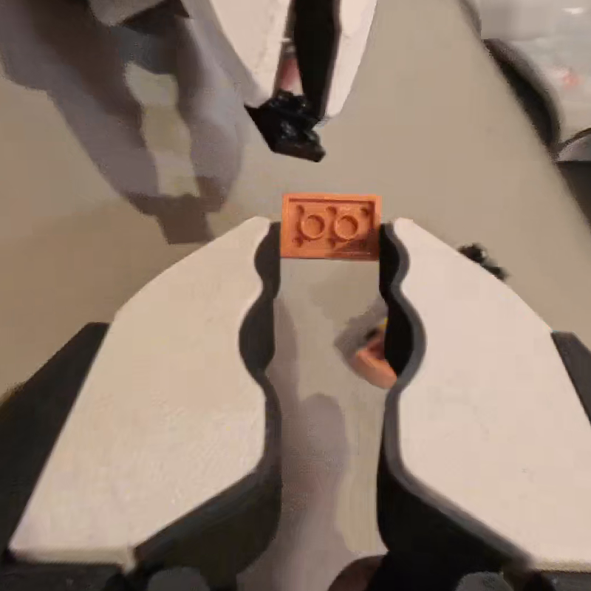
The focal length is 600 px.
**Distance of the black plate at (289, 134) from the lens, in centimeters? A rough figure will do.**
13cm

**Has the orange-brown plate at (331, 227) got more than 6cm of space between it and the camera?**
yes

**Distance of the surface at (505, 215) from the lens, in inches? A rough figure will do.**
10in

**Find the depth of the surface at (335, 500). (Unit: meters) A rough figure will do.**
0.17m

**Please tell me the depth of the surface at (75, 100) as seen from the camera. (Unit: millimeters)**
200mm

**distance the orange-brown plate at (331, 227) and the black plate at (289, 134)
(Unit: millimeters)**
24mm

